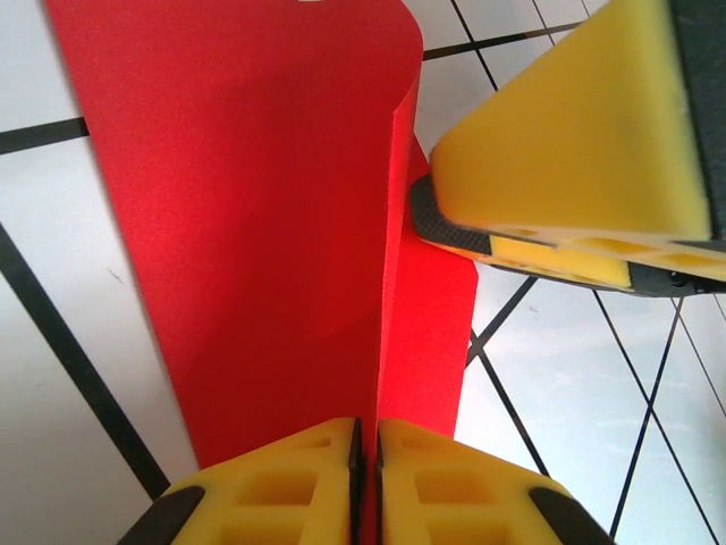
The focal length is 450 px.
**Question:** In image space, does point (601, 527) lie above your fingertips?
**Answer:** no

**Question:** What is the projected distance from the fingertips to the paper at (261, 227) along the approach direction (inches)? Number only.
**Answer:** 1.3

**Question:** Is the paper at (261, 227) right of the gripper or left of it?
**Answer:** left

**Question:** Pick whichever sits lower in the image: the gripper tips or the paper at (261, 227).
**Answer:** the gripper tips

